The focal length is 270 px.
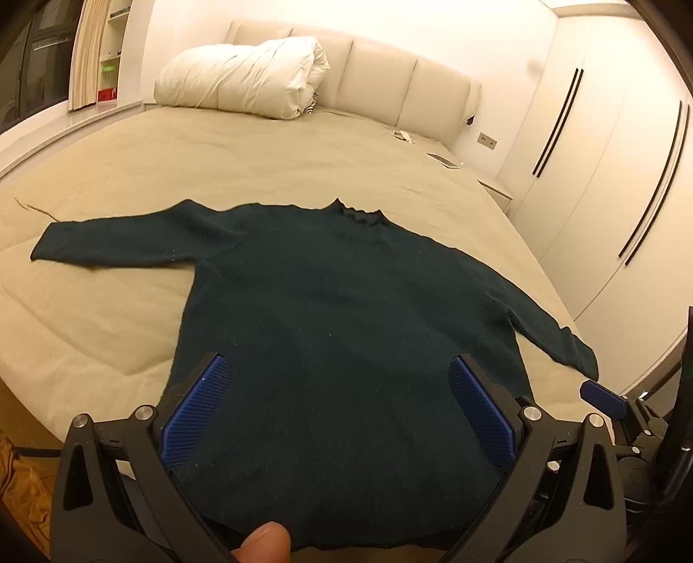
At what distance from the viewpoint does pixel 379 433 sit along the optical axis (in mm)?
241

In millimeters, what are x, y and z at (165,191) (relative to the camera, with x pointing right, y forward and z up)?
(-376, 475, 195)

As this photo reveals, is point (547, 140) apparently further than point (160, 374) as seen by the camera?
Yes

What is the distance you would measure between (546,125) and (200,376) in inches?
95.05

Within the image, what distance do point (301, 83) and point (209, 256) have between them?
1.128 m

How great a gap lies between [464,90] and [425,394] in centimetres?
220.8

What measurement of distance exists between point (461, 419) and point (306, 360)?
0.642ft

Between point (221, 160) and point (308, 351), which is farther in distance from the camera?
point (221, 160)

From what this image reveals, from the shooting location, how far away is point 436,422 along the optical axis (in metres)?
0.260

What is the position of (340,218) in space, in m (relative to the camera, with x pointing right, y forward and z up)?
(0.002, 0.502, 0.118)

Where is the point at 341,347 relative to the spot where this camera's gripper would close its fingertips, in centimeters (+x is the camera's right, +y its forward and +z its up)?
(0.4, 17.3, -4.0)

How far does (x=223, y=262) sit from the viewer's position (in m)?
0.350

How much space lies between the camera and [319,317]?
32.7 cm

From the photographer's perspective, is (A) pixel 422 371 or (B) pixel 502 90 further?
(B) pixel 502 90

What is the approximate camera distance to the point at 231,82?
94.1 centimetres

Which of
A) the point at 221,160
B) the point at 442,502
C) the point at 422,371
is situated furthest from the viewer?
the point at 221,160

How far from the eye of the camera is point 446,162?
129.1 cm

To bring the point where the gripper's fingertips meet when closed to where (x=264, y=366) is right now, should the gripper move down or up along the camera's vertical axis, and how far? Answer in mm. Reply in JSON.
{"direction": "down", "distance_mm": 53}

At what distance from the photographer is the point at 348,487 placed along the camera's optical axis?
197 mm

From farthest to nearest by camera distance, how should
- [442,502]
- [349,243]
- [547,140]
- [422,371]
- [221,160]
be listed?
[547,140] > [221,160] > [349,243] > [422,371] > [442,502]

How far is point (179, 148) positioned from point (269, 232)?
0.555m

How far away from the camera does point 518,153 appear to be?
1.719m

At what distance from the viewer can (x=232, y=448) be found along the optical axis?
0.197 metres

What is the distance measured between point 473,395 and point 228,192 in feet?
1.863

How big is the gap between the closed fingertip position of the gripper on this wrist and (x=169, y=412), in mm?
84

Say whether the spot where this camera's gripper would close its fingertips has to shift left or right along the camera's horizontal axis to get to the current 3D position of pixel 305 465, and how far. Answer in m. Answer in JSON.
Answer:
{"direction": "left", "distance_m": 0.030}

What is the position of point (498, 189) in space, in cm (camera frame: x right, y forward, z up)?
(125.7, 177.1, 72.8)
